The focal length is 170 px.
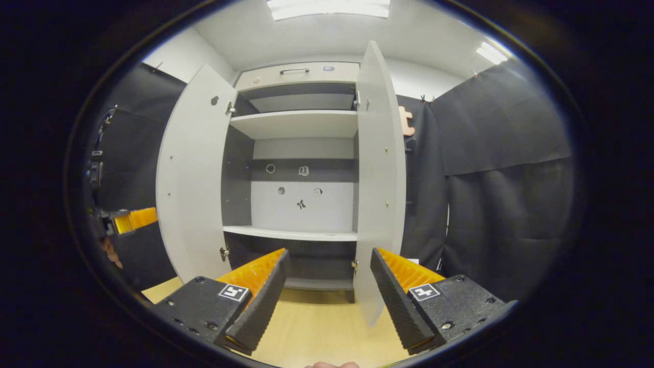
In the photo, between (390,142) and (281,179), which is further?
(281,179)

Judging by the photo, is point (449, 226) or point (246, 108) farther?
point (449, 226)

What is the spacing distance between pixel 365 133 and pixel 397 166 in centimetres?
22.0

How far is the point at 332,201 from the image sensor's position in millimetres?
753

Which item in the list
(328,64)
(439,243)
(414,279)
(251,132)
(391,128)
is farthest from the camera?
(439,243)

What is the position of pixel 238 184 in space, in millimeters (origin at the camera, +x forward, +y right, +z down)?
(625, -384, -18)

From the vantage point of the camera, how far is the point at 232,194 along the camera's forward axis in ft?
1.923

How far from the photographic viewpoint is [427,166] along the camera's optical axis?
3.259ft

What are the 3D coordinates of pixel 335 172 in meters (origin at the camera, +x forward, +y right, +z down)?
(0.750, 0.036, -0.081)

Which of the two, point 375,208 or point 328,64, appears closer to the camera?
point 375,208

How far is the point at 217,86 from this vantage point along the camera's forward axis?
0.360 metres

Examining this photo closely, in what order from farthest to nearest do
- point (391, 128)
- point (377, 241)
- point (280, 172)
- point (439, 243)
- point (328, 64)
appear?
1. point (439, 243)
2. point (280, 172)
3. point (328, 64)
4. point (377, 241)
5. point (391, 128)

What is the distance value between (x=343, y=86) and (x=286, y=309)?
1003 millimetres

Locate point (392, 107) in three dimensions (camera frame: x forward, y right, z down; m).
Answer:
(0.217, 0.103, -0.146)

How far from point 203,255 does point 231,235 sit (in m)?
0.174

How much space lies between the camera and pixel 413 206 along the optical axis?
3.224 feet

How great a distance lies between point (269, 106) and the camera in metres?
0.645

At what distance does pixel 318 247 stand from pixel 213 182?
54.0cm

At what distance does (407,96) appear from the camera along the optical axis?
1075mm

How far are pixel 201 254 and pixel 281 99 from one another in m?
0.742

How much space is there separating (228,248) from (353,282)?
49.8 centimetres

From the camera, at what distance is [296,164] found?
2.468 ft

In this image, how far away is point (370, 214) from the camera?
343 millimetres
